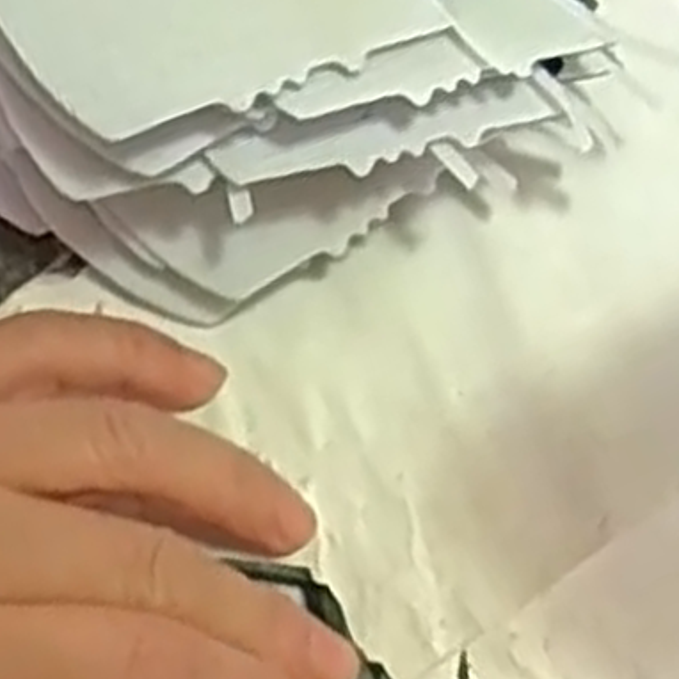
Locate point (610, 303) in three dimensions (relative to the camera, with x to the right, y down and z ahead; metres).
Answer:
(0.058, -0.008, 0.292)

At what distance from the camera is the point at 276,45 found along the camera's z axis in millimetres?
242

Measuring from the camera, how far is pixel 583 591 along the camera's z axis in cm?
28.0

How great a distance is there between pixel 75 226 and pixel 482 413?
9.5 cm

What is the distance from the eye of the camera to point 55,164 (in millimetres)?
257

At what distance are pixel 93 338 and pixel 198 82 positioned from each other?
0.205 feet

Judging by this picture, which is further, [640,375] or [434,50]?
[640,375]

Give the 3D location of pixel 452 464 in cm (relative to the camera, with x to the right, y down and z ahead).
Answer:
(2.4, 2.6, 28.7)

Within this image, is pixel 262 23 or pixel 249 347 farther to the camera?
pixel 249 347

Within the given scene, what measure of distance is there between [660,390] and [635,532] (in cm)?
3.0

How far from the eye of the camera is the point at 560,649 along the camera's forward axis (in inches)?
10.95

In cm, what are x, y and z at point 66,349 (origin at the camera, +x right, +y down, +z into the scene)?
(-5.4, 0.2, 27.1)

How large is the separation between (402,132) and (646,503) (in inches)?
3.65

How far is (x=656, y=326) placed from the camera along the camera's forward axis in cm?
29.0

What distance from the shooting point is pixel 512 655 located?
27.8cm

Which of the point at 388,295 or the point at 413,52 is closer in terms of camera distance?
the point at 413,52

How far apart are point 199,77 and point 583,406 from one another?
4.26 inches

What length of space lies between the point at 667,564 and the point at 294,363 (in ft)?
0.289

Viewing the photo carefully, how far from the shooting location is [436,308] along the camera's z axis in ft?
0.966

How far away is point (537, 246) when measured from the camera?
0.972 feet

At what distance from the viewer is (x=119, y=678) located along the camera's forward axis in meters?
0.226
